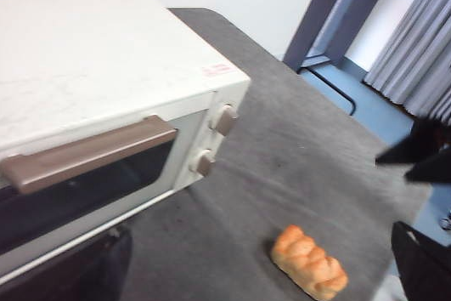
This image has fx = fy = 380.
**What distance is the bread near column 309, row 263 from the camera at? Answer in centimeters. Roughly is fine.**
51 cm.

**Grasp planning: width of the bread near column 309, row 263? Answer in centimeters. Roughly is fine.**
6 cm.

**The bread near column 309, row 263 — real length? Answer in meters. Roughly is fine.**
0.10 m.

